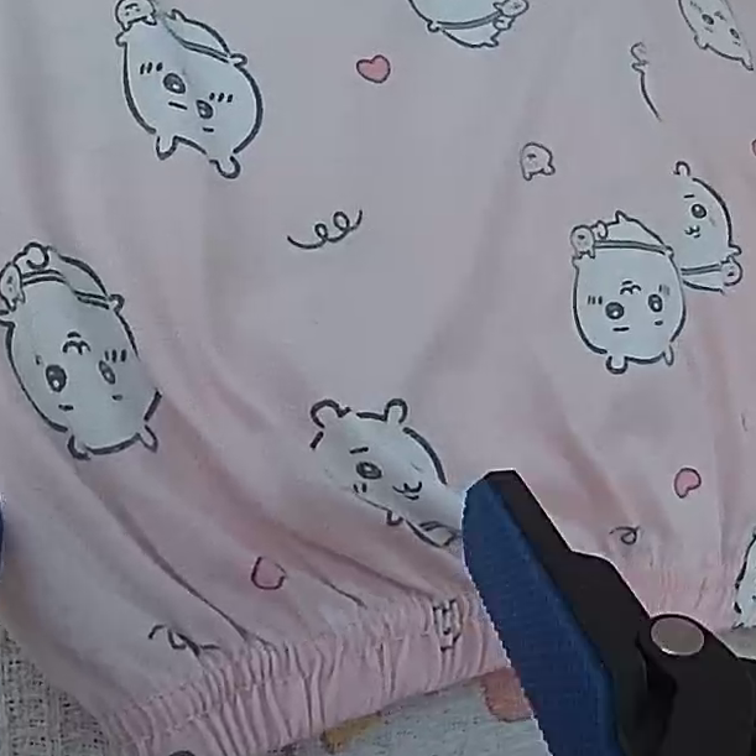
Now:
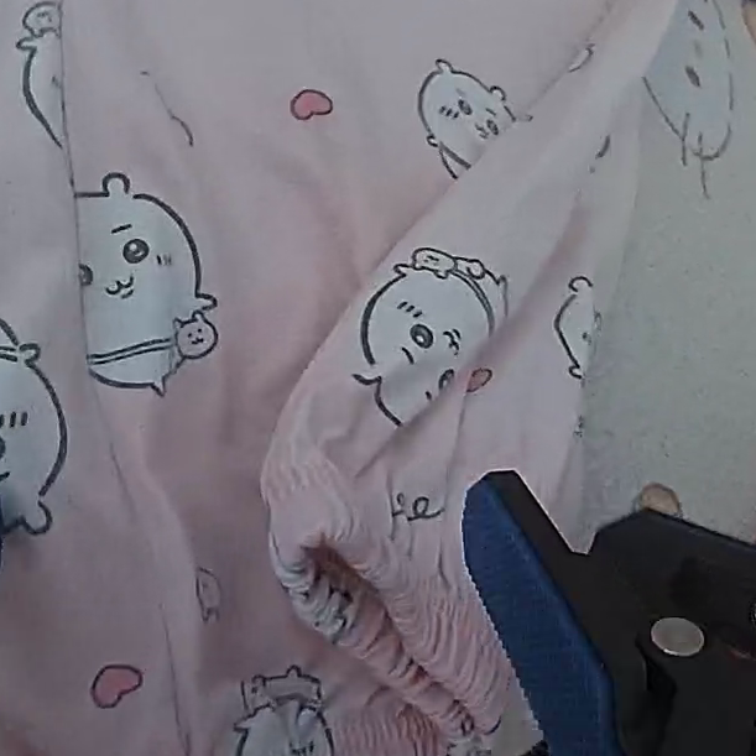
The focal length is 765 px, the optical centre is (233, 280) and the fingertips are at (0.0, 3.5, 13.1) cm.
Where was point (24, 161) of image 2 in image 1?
[648, 139]
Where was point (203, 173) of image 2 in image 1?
[720, 175]
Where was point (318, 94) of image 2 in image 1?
out of view
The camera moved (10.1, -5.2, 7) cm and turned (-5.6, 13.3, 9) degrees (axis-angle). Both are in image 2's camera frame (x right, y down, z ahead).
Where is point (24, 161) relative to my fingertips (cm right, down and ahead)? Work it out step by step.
Match in image 1: (648, 139)
Lens distortion: too large to triangulate
Depth ≈ 14.0 cm
Right of the camera ≈ -4.0 cm
Down from the camera ≈ -2.3 cm
Offset = (right, down, depth) - fingertips = (-4.0, -2.3, 14.0) - (0.0, 3.5, 13.1) = (-4.0, -5.8, 0.9) cm
Between the fingers? no
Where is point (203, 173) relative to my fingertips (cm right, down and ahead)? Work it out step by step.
Match in image 1: (720, 175)
Lens distortion: too large to triangulate
Depth ≈ 15.8 cm
Right of the camera = (x - centre x) · depth / focal length = (203 - 233) · 15.8 / 765 = -0.6 cm
Down from the camera = (y - centre y) · depth / focal length = (173 - 280) · 15.8 / 765 = -2.2 cm
Offset = (right, down, depth) - fingertips = (-0.6, -2.2, 15.8) - (0.0, 3.5, 13.1) = (-0.6, -5.7, 2.7) cm
Between the fingers? no
